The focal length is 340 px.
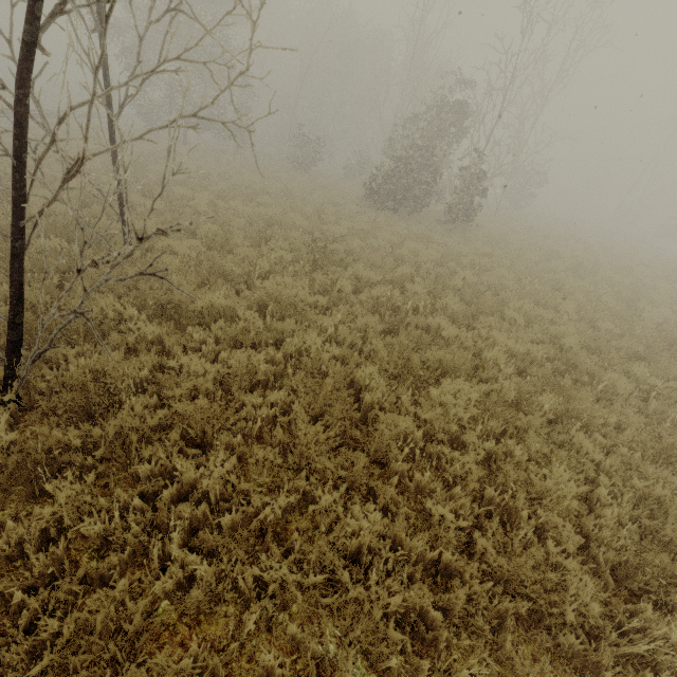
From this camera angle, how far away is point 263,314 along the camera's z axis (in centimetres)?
672

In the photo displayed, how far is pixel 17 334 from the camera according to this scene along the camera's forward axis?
3.65 m

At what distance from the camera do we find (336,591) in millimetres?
2979

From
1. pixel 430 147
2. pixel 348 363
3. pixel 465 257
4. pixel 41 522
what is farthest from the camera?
pixel 430 147

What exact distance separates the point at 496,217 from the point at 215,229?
22942 millimetres

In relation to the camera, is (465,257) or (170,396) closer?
(170,396)

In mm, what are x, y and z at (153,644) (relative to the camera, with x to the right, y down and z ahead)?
(-1348, 2237, 2473)

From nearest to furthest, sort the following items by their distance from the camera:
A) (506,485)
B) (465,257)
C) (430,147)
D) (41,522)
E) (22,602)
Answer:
1. (22,602)
2. (41,522)
3. (506,485)
4. (465,257)
5. (430,147)

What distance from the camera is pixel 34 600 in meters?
2.29

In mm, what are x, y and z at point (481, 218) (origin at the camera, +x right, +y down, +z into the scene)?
(9441, -7908, 22297)

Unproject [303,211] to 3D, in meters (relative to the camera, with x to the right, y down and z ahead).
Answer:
(-1.43, -5.14, 13.64)

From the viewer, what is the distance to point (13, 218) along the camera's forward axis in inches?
127

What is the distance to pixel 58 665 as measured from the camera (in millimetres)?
2102

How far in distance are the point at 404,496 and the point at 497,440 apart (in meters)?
2.16

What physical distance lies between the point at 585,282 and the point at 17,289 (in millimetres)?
15068

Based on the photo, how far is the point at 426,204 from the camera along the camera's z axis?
20766 mm

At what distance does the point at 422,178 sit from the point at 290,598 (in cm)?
1818

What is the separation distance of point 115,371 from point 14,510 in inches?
63.5

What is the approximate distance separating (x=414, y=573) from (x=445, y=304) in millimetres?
6578

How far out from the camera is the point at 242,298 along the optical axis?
263 inches

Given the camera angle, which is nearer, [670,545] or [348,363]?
[670,545]

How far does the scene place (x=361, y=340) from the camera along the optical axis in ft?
21.8

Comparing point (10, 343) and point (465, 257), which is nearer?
point (10, 343)
